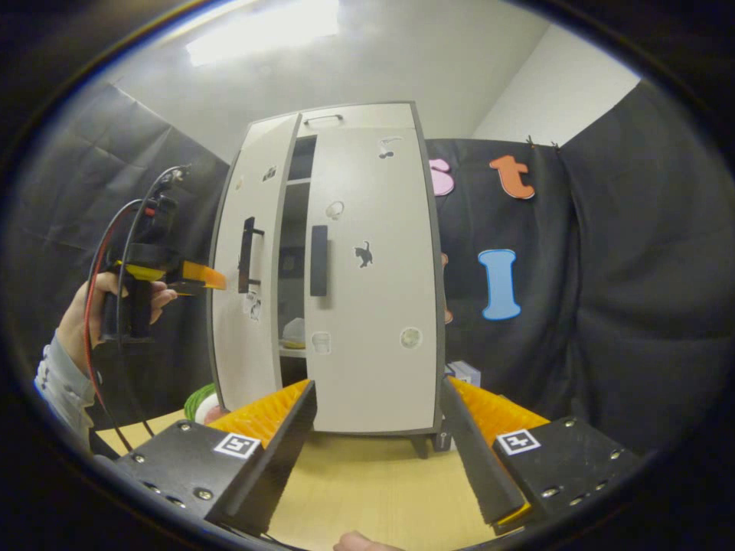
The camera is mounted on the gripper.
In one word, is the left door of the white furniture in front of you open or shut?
Open
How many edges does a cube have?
A cube has twelve edges.
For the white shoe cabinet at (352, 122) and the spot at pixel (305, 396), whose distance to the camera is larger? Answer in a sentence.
That would be the white shoe cabinet at (352, 122).
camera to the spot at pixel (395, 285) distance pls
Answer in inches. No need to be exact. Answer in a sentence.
The spot at pixel (395, 285) sits about 18 in away.
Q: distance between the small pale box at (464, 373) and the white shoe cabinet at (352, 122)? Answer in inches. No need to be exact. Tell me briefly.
roughly 32 in
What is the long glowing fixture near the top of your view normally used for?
It is used to light up the room.
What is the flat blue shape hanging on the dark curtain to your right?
A letter I
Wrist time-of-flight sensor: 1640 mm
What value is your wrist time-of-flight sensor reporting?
My wrist time-of-flight sensor is reporting 1640 mm.
